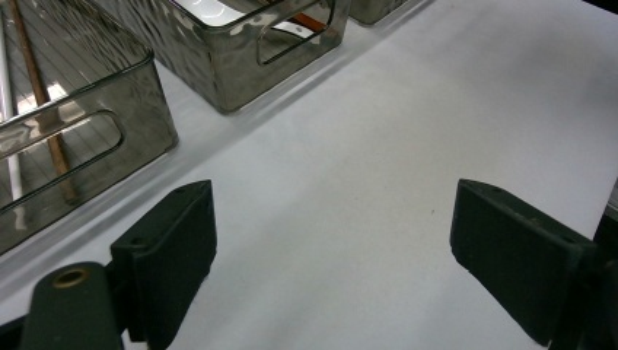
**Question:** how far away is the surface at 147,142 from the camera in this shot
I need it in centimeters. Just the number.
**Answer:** 20.5

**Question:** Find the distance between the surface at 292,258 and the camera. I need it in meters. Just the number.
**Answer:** 0.198

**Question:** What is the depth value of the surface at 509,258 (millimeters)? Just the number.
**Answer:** 76

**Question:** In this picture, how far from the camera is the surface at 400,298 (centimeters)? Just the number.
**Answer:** 19.2

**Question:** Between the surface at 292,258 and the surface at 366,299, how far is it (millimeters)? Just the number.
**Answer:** 51

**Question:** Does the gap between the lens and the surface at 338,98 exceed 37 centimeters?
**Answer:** No

